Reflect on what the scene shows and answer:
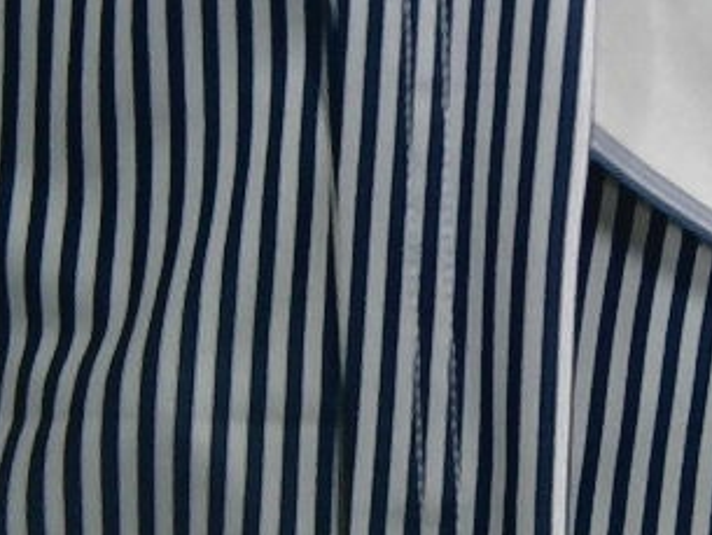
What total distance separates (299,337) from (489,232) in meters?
0.04

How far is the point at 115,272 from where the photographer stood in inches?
7.93

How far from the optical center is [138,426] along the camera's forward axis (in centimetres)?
19.4

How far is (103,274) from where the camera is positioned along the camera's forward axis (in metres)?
0.20

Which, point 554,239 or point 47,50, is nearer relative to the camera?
point 554,239

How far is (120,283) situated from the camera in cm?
20.1

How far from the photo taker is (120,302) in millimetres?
201

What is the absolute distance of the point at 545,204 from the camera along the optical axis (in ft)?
0.61

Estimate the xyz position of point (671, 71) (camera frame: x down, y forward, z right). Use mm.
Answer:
(-36, 191, 57)

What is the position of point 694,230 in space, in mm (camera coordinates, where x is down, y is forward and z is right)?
(-7, 188, 60)

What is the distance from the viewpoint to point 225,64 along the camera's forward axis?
202mm

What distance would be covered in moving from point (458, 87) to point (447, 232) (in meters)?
0.03

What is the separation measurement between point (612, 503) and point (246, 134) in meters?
0.09

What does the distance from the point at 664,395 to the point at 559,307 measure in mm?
28

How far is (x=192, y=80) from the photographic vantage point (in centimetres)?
20.2

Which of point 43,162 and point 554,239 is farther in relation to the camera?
point 43,162

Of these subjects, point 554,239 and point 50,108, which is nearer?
point 554,239

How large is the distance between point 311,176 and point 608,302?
0.06 metres

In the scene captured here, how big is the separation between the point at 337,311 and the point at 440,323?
19 mm

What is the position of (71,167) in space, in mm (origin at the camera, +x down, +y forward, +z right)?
(-18, 205, -52)

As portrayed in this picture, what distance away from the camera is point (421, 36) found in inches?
7.57
